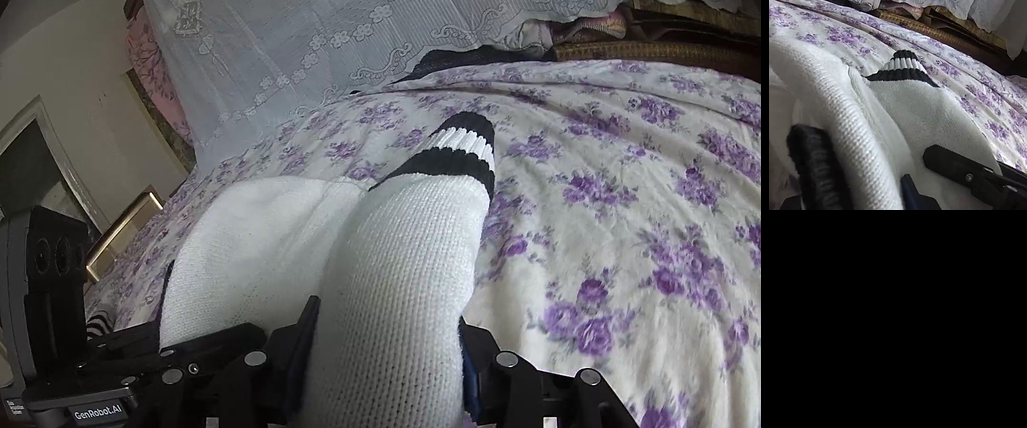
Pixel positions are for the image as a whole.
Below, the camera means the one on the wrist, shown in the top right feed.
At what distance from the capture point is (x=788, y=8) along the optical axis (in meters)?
0.365

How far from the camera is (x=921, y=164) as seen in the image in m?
0.145

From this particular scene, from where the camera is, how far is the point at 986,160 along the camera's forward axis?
0.492 feet

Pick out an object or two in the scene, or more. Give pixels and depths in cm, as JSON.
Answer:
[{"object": "black-and-white striped cuff", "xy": [904, 69], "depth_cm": 21.4}, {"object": "white knit garment", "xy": [863, 144], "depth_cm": 8.5}]

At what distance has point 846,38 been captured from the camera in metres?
0.364

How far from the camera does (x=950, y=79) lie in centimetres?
41.7

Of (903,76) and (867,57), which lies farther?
(867,57)

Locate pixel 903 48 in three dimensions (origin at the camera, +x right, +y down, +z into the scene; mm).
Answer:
(14, -117, 409)

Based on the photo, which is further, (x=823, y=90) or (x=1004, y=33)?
(x=1004, y=33)

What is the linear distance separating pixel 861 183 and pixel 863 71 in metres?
0.247

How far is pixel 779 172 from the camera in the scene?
0.133 metres

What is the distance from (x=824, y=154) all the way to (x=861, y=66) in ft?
0.845

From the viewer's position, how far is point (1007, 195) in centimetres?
9.5

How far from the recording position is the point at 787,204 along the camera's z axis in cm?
7.6

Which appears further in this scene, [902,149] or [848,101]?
[902,149]

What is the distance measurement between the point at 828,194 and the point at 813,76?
0.177 ft

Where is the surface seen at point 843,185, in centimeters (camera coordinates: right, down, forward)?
(-2.2, 3.4, 7.8)

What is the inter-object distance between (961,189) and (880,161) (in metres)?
0.087
